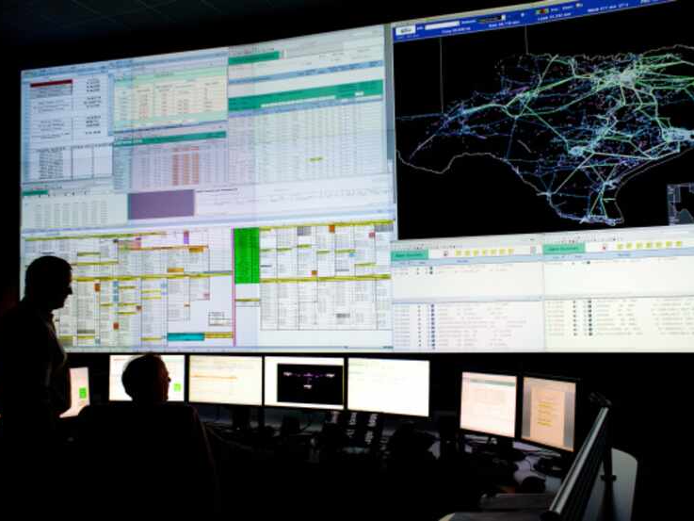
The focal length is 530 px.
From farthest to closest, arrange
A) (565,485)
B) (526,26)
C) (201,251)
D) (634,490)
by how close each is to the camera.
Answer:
(201,251) → (526,26) → (634,490) → (565,485)

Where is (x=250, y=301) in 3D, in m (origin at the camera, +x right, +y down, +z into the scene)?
(-0.56, 0.23, 3.04)

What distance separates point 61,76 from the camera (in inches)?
136

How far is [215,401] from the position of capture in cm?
290

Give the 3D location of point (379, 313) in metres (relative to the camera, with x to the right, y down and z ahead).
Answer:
(0.18, 0.28, 2.81)

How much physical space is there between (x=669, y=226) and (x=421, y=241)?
1.16 m

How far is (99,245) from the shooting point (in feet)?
10.9

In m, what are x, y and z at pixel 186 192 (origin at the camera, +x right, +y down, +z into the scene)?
(-0.95, -0.40, 3.16)

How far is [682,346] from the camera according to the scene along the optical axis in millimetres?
2357

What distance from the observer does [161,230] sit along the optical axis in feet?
10.5

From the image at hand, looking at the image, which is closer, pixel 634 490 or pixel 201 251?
pixel 634 490

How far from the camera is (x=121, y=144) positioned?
131 inches

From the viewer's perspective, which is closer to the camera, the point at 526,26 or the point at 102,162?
the point at 526,26

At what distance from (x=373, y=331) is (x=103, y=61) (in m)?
2.42

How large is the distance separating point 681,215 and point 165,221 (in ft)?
9.06

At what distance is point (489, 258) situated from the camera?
266cm

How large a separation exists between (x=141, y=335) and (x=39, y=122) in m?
1.59

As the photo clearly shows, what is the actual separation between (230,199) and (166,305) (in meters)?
0.75

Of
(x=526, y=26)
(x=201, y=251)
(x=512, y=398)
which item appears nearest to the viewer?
(x=512, y=398)

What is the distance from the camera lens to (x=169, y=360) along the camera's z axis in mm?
2972

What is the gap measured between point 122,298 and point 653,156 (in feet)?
9.90

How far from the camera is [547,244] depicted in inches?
101
